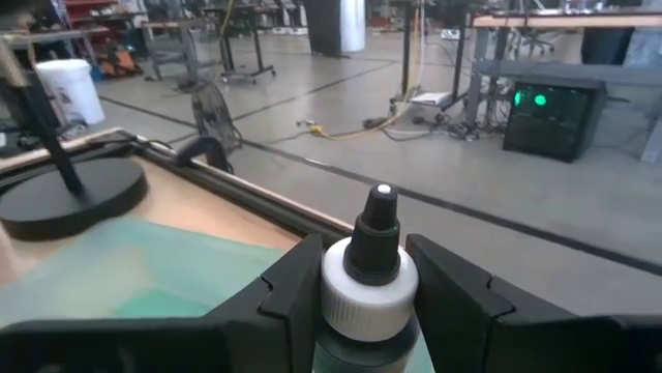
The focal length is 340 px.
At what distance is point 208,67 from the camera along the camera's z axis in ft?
15.343

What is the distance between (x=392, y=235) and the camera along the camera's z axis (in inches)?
3.28

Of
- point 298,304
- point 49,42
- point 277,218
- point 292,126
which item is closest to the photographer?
point 298,304

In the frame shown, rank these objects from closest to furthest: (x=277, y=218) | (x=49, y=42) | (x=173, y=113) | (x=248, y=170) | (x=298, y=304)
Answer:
(x=298, y=304) → (x=277, y=218) → (x=248, y=170) → (x=173, y=113) → (x=49, y=42)

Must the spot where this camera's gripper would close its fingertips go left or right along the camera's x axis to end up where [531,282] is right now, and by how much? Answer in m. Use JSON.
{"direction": "right", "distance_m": 0.776}

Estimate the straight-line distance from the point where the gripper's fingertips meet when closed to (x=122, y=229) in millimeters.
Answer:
232

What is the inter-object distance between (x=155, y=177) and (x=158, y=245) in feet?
0.802

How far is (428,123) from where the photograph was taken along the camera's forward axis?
9.665 ft

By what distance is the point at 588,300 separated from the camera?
4.005 feet

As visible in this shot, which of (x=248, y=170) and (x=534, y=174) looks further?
(x=248, y=170)

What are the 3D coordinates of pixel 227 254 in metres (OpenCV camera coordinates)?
(-0.076, 0.047, 0.241)

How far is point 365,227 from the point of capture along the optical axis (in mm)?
84

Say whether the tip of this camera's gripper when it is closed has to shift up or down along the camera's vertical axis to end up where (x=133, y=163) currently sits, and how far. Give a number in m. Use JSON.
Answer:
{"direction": "up", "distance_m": 0.053}

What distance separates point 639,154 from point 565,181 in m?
0.710

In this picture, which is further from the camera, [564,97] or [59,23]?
[59,23]

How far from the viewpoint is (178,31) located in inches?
187.56

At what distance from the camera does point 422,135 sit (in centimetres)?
273.1

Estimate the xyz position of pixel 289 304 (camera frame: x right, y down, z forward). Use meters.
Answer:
(-0.008, 0.022, 0.063)

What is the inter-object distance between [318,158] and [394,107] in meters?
1.196

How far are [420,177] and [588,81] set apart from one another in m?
1.172

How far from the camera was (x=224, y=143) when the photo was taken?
8.145ft

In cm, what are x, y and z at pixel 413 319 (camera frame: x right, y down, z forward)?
(2.4, 3.8, 9.8)

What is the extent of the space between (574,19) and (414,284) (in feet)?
9.084

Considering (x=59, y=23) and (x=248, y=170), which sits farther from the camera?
(x=59, y=23)

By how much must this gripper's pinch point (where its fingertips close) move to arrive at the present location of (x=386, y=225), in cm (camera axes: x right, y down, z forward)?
(0.3, -0.9, -2.6)

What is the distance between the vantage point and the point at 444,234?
1622 mm

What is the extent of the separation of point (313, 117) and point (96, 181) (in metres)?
2.936
